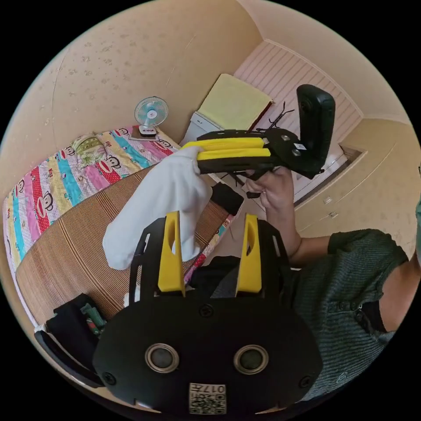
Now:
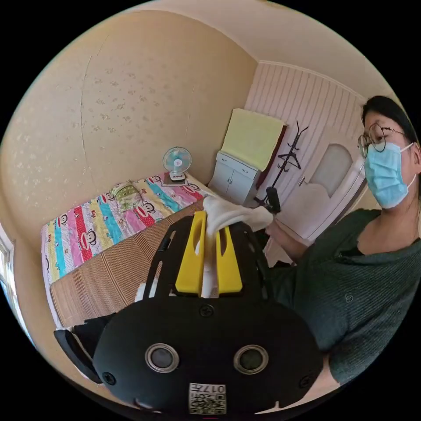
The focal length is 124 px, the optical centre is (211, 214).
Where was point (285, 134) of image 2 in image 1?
[268, 110]
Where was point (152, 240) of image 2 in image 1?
[117, 199]
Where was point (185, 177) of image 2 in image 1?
[156, 132]
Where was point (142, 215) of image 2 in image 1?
[106, 171]
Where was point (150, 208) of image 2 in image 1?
[114, 163]
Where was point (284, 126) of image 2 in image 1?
[270, 102]
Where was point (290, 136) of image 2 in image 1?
[273, 113]
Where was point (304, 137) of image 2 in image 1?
[287, 117]
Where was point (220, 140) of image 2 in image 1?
[199, 102]
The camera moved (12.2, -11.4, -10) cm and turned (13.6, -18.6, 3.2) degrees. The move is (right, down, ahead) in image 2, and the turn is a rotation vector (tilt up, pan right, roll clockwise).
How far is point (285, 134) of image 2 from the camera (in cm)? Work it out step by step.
In image 1: (268, 110)
Lens distortion: too large to triangulate
Depth ≈ 172.5 cm
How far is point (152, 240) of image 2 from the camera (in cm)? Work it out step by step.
In image 1: (117, 199)
Lens distortion: too large to triangulate
Depth ≈ 99.0 cm
